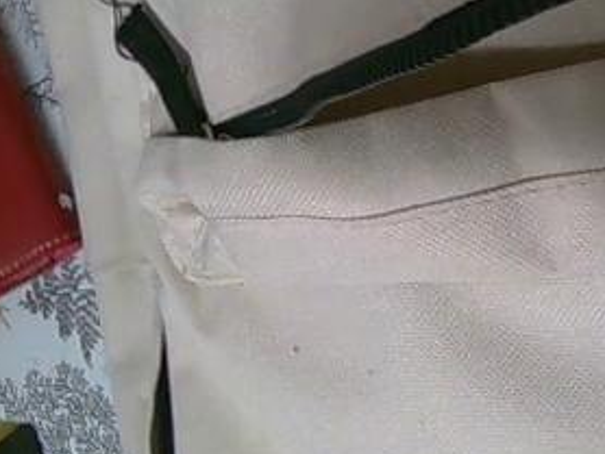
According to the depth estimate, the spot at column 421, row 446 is 188 mm from the camera.
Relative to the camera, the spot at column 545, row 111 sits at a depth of 149 mm.
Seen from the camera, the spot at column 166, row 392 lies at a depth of 246 mm.
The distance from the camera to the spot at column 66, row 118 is 307 mm.
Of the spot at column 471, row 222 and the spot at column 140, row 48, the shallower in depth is the spot at column 471, row 222.
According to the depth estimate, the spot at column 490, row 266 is 162 mm from the camera.
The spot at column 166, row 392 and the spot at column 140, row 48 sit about 96 mm from each other.
